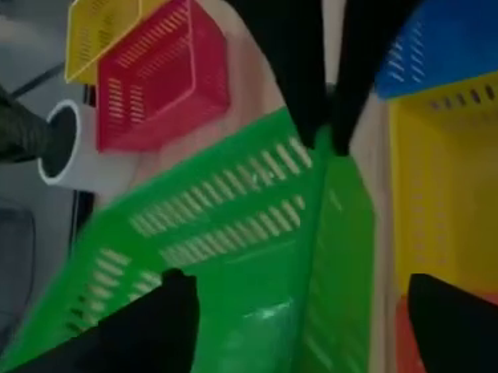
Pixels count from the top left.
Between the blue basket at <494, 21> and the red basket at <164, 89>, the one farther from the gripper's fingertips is the red basket.
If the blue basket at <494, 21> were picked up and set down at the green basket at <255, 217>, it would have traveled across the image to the left.
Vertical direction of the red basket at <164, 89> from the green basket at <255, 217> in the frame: up
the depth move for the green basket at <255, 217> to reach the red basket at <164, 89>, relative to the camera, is farther
